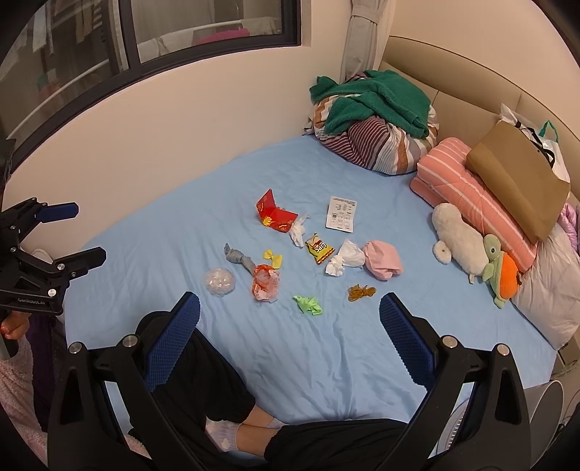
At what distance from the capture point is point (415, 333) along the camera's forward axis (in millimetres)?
76

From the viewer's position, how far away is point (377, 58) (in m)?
0.914

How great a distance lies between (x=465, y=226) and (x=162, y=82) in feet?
3.773

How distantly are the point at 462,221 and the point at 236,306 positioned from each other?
75.9 centimetres

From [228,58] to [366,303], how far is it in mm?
965

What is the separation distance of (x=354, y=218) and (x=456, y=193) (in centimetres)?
39.4

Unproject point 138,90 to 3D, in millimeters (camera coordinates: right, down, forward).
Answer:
(-521, -493, 517)

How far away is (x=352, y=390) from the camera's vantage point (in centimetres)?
40.0

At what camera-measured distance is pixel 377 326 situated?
1.631 ft

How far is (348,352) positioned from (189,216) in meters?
0.677

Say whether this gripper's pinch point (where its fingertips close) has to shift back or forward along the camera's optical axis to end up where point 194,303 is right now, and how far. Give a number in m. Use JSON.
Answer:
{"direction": "back", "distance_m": 0.024}

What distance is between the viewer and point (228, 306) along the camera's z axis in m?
0.547

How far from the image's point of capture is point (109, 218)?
2.392 ft

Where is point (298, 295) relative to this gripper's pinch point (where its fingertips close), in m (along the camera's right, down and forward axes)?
(0.020, 0.117, 0.410)

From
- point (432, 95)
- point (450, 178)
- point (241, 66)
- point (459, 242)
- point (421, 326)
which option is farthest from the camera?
point (432, 95)

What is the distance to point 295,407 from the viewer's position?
388mm

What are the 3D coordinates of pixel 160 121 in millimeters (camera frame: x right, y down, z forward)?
(-482, -416, 653)

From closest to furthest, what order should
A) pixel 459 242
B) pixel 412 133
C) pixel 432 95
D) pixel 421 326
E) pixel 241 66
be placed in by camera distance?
pixel 421 326 → pixel 459 242 → pixel 241 66 → pixel 412 133 → pixel 432 95

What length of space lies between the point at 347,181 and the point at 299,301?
0.535m

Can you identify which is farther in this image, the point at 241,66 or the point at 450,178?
the point at 241,66

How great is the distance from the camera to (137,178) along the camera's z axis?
28.85 inches

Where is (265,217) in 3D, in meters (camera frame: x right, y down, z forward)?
(-0.078, -0.051, 0.722)

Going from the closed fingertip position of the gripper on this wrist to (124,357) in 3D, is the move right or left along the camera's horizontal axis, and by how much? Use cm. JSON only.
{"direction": "left", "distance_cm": 6.1}

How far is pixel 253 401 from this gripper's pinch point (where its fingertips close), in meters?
0.432

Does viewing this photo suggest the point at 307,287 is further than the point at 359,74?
No

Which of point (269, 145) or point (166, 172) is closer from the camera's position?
point (166, 172)

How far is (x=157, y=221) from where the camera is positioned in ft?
2.447
